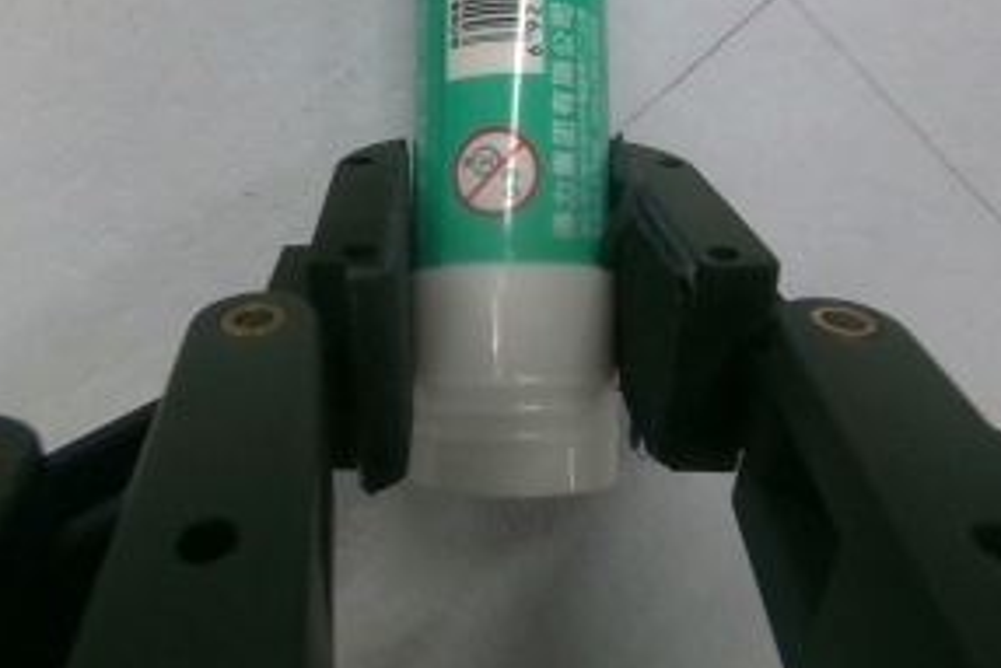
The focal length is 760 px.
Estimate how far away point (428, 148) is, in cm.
8.2
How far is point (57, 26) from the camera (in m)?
0.110
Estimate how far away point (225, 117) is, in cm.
11.0
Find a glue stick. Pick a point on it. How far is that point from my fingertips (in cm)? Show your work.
Where the fingertips would meet: pixel (488, 247), depth ≈ 10.8 cm
Glue stick: pixel (512, 365), depth ≈ 7.7 cm
Ahead = object depth − fingertip depth = 7.7 − 10.8 = -3.1 cm
Right of the fingertips ≈ 0.1 cm
Down from the fingertips ≈ 1.3 cm
Total distance = √(ahead² + right² + down²) = √((-3.1)² + 0.1² + 1.3²) = 3.4 cm
